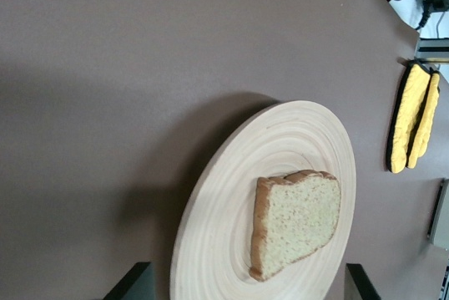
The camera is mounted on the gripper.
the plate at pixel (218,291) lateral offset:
Left by 0.04 meters
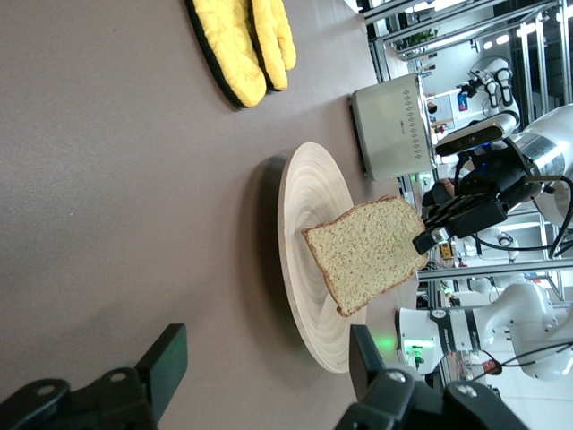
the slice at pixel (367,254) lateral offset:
Right by 0.11 meters
